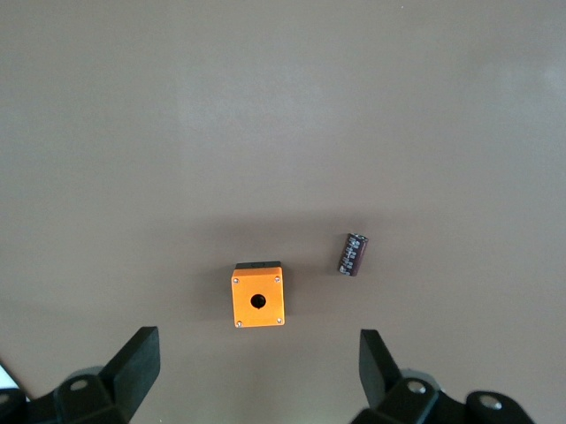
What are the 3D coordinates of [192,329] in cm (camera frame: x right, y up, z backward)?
(-15.2, -18.9, -55.8)

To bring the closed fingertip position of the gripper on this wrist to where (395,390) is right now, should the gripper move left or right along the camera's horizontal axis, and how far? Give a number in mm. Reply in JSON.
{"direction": "right", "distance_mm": 45}

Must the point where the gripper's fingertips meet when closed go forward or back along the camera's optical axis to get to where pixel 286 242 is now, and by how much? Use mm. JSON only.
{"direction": "forward", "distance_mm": 373}

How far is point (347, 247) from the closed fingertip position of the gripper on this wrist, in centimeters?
37.9

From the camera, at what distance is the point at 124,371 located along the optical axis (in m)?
0.116

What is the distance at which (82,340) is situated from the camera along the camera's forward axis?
555 millimetres

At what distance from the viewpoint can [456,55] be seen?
1.620 feet

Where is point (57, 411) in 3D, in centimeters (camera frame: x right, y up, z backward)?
(-6.6, -5.8, -9.9)

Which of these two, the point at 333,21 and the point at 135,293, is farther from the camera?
the point at 135,293

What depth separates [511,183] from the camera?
532 millimetres

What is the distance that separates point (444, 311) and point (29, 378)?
0.699 metres

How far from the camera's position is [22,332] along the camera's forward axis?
54.8 centimetres

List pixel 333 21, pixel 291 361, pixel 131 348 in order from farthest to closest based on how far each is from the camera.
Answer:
1. pixel 291 361
2. pixel 333 21
3. pixel 131 348

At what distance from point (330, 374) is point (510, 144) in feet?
1.544

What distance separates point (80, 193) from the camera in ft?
1.675

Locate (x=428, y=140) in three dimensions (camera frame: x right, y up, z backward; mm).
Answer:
(217, 110, -515)

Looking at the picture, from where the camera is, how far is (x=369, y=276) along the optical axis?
1.811ft

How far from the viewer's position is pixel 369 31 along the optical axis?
48.4 cm

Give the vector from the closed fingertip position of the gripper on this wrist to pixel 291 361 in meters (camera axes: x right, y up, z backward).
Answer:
(0.021, -0.191, -0.411)

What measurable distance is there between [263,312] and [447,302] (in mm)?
310

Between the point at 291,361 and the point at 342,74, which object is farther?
the point at 291,361

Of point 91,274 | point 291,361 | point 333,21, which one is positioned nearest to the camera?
point 333,21

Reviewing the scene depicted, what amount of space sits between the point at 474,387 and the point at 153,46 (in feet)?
2.491

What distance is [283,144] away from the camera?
0.508 meters

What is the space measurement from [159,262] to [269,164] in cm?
23.0

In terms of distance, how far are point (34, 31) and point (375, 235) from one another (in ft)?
1.871

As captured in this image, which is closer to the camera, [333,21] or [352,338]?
[333,21]
